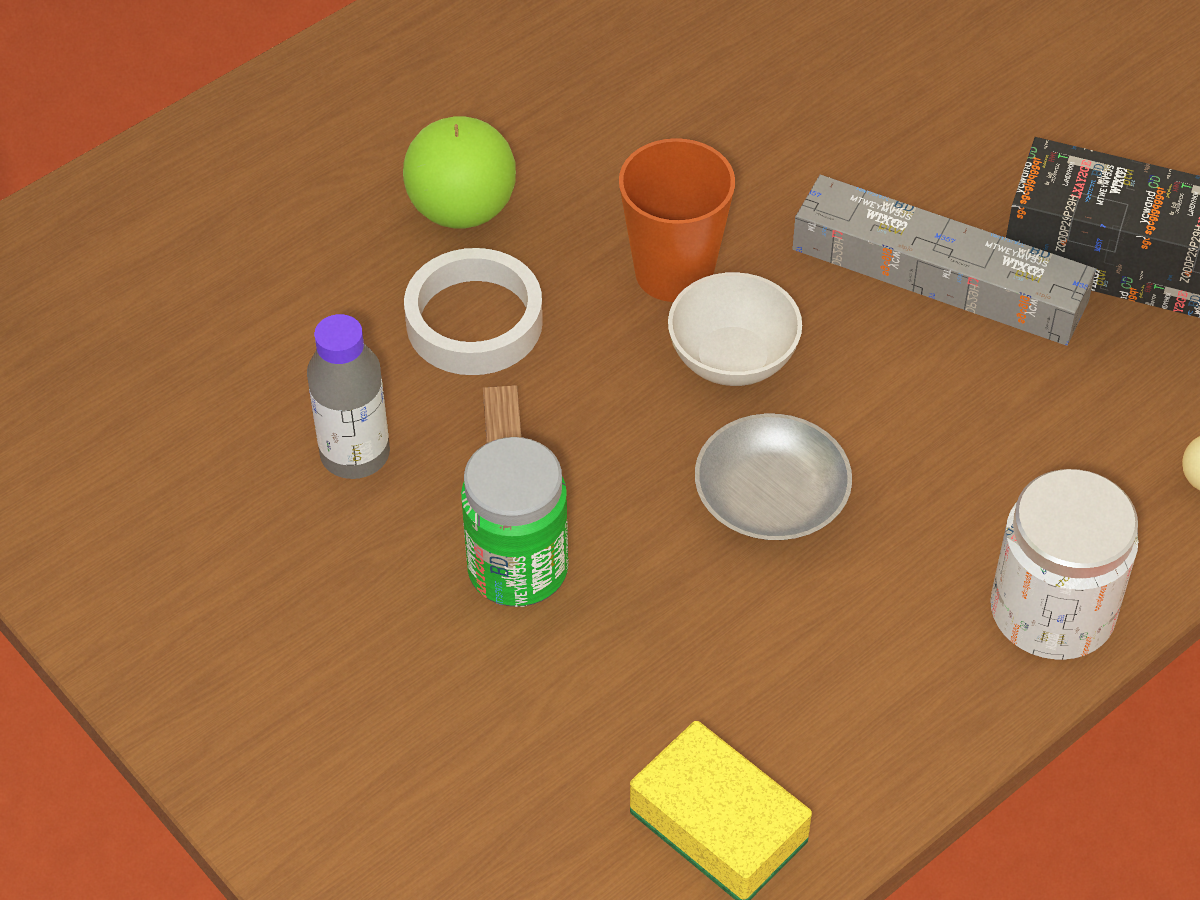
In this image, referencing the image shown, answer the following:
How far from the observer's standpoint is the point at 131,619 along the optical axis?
1569 mm

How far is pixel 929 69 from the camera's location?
186.5 cm

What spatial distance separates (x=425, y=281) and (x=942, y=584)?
0.417 metres

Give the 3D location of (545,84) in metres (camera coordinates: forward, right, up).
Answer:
(1.858, -0.041, 0.276)

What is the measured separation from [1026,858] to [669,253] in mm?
1059

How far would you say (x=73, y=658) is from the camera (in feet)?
5.090

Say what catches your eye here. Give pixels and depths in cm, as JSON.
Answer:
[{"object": "block", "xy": [501, 412], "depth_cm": 163.3}, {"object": "sponge", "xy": [720, 812], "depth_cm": 144.1}]

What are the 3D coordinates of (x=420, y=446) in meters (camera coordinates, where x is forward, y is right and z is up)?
(1.651, -0.120, 0.002)

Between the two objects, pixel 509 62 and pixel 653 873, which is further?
pixel 509 62

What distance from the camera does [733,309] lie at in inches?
67.18

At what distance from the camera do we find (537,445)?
4.989 ft

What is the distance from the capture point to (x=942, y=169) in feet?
5.914

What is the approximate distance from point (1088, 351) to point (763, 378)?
0.232m

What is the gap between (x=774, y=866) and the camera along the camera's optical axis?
144.5cm

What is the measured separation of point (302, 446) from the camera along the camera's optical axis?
1652 mm

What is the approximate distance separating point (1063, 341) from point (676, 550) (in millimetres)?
320

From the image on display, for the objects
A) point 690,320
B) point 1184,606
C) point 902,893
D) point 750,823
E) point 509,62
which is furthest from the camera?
point 902,893
